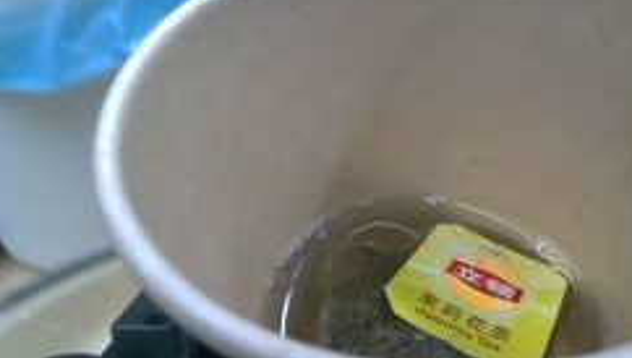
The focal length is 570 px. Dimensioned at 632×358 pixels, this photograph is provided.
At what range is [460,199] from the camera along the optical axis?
0.134 metres

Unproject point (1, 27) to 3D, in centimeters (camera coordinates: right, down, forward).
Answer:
(-10.2, -4.9, 20.3)

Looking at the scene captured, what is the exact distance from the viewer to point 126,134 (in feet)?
0.227

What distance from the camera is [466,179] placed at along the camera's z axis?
129 mm

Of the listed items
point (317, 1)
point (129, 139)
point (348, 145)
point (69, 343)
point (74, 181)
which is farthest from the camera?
point (74, 181)

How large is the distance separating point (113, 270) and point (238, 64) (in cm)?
11.3

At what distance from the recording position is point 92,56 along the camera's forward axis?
20.9 centimetres

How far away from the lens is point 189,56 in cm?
8.1

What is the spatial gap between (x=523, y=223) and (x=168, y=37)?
0.088 m

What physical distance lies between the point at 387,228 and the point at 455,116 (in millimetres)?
32

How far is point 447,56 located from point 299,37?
0.028m

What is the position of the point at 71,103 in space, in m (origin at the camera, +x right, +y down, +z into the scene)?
(-0.095, -0.029, 0.237)

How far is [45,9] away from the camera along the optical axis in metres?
0.201

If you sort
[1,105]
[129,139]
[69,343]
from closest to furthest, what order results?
[129,139] < [69,343] < [1,105]

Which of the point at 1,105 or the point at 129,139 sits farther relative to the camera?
the point at 1,105

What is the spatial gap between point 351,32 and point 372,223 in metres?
0.051

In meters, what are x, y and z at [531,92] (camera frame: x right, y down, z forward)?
(0.039, -0.016, 0.101)

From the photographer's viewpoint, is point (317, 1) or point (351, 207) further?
point (351, 207)

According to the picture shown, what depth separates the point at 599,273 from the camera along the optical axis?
4.22 inches

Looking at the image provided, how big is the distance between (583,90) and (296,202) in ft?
0.193

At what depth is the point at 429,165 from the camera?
5.06 inches

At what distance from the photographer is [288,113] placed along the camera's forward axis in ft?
0.327

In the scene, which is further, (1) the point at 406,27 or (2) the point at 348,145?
(2) the point at 348,145
